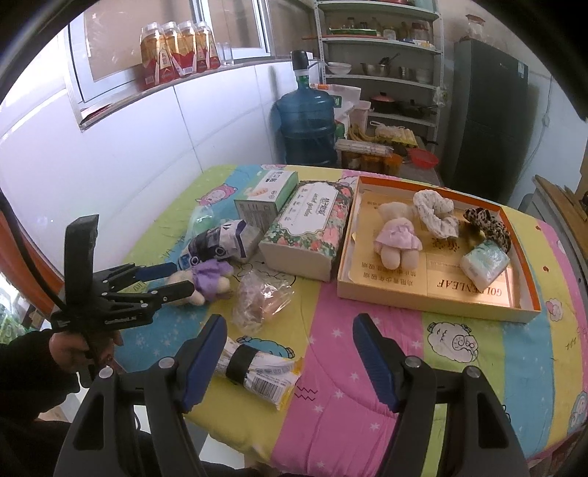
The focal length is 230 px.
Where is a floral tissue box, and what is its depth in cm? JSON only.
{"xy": [301, 244], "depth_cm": 24.2}
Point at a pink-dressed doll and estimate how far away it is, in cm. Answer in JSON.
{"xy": [397, 244], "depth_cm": 24.6}
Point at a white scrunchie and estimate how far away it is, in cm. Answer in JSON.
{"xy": [429, 204], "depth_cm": 27.7}
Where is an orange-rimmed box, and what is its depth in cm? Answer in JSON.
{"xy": [437, 287], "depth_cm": 23.8}
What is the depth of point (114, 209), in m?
0.34
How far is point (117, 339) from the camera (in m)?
0.19
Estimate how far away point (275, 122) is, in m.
0.92
